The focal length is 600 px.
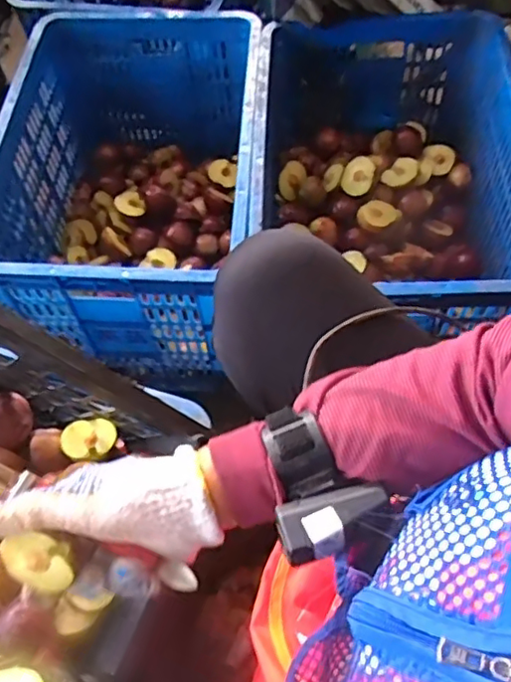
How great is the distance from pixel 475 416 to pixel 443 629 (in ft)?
0.450

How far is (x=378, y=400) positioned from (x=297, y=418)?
2.06 inches

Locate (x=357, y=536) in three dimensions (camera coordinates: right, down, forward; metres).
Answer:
(0.061, 0.116, 0.349)

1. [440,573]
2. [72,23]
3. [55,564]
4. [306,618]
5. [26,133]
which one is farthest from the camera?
[72,23]

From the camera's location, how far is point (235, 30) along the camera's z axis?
1.008m

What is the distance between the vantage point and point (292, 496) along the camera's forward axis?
364mm

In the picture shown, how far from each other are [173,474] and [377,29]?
2.909 feet

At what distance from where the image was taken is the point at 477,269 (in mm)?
970

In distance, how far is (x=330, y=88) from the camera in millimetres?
1088

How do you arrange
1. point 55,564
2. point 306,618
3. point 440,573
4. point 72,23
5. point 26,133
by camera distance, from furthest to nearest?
point 72,23 > point 26,133 > point 306,618 > point 55,564 > point 440,573

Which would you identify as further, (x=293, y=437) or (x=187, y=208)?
(x=187, y=208)

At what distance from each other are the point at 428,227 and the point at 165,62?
1.789 ft

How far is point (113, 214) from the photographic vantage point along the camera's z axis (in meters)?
1.047

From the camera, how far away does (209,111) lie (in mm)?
1171

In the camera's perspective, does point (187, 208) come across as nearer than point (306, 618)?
No

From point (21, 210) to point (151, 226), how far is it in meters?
0.205

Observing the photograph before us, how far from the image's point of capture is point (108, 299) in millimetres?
804

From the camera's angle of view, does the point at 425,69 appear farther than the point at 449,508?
Yes

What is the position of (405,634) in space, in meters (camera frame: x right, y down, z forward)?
(0.068, 0.134, 0.265)

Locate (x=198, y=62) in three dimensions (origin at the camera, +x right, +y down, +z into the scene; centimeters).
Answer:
(-9.7, -47.9, 107.2)

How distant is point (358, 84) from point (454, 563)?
0.994m

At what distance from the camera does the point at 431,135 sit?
44.66 inches

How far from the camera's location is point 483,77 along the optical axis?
3.124ft
